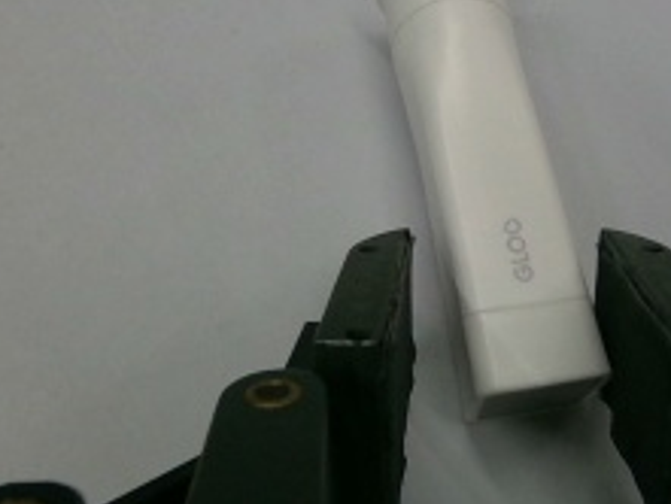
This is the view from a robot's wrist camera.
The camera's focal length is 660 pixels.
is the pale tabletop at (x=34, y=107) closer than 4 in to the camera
No
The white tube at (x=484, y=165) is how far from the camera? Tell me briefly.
Close to 3.5 in.
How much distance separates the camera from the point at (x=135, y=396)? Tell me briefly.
4.4 in.
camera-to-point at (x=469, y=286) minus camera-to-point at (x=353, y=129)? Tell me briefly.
I'd say -2.1 in.
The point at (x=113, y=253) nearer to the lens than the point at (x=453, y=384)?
No
